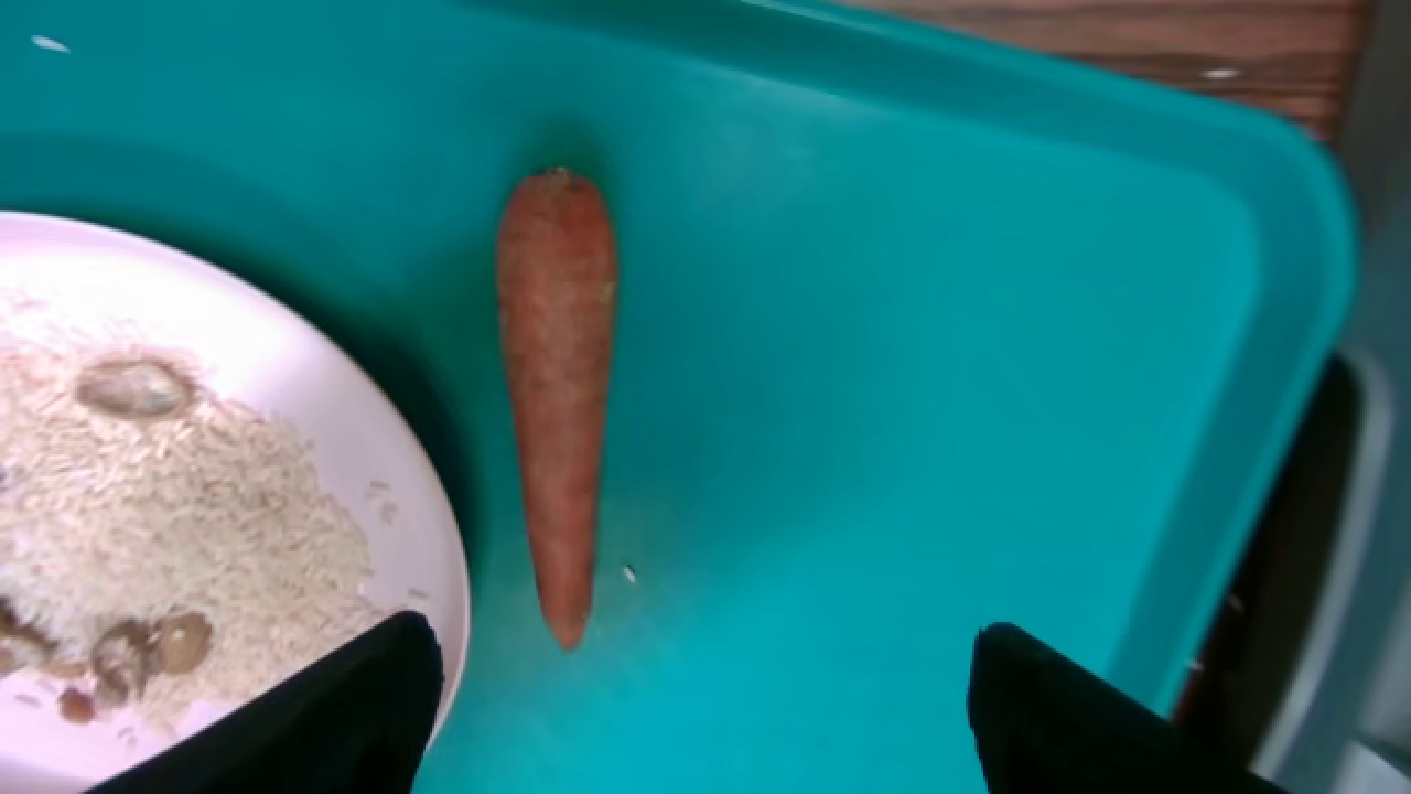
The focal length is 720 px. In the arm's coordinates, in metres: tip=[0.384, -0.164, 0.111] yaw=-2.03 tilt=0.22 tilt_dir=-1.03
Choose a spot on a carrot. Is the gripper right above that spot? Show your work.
Carrot: pixel (556, 256)
Where the gripper would land: (657, 416)
Offset right in the image: about -0.024 m
Offset up in the image: about 0.045 m
Image right, in the arm's axes = (cos(yaw), sin(yaw)) = (cos(-2.03), sin(-2.03)) = (-0.443, -0.896)
Image up, in the arm's axes = (-sin(yaw), cos(yaw)) = (0.896, -0.443)
Move = offset right * image right + offset up * image up = -0.024 * (-0.443, -0.896) + 0.045 * (0.896, -0.443) = (0.051, 0.002) m
Target = tip + move = (0.384, -0.164) + (0.051, 0.002) = (0.435, -0.162) m
Distance to move = sqrt(0.051^2 + 0.002^2) = 0.051 m
Lined up (within 0.02 m)? 0.051 >= 0.02, so no
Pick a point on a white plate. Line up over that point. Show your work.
White plate: pixel (80, 265)
Where the gripper would land: (657, 416)
Offset right in the image: about -0.134 m
Offset up in the image: about 0.042 m
Image right, in the arm's axes = (cos(yaw), sin(yaw)) = (cos(-2.03), sin(-2.03)) = (-0.443, -0.896)
Image up, in the arm's axes = (-sin(yaw), cos(yaw)) = (0.896, -0.443)
Move = offset right * image right + offset up * image up = -0.134 * (-0.443, -0.896) + 0.042 * (0.896, -0.443) = (0.097, 0.101) m
Target = tip + move = (0.384, -0.164) + (0.097, 0.101) = (0.481, -0.063) m
Distance to move = sqrt(0.097^2 + 0.101^2) = 0.140 m
Lined up before the move (within 0.02 m)? 0.140 >= 0.02, so no
